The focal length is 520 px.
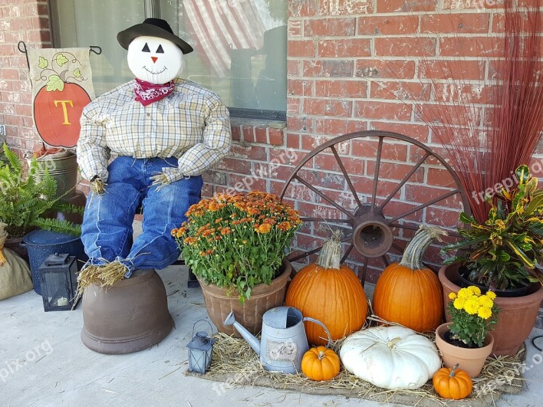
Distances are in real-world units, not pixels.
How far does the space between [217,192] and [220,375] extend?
135 cm

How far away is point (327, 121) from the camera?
2.57m

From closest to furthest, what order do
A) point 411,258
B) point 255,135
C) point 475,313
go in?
1. point 475,313
2. point 411,258
3. point 255,135

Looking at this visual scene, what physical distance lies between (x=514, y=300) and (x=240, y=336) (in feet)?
3.61

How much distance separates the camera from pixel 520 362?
204cm

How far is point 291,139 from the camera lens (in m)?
2.72

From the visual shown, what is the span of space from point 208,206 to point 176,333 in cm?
65

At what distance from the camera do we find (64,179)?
124 inches

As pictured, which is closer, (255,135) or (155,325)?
(155,325)

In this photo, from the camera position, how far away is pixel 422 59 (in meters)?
2.24

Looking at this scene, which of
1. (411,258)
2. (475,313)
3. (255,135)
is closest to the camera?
(475,313)

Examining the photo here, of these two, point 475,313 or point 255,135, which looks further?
point 255,135

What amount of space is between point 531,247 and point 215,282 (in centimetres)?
119

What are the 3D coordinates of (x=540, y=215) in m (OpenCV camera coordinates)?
(1.03, 0.05, 1.98)

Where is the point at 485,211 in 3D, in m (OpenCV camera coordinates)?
(0.86, 0.03, 2.07)

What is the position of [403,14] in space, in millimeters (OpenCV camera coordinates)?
(572, -824, 2245)

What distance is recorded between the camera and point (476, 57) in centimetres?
212

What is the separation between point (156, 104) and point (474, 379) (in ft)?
6.00

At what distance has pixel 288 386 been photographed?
194 cm

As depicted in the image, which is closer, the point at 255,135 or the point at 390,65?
the point at 390,65

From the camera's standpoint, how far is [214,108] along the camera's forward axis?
100 inches

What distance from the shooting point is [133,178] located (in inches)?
101

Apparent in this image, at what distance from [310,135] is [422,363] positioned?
4.10ft
